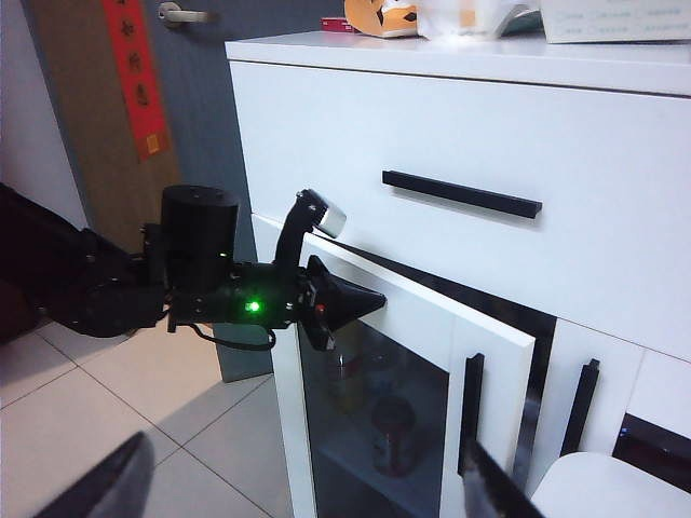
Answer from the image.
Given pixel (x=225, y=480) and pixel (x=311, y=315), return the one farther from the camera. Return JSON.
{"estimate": "pixel (x=225, y=480)"}

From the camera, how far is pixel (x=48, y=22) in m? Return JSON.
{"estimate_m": 1.39}

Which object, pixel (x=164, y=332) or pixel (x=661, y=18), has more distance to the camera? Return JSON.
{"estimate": "pixel (x=164, y=332)"}

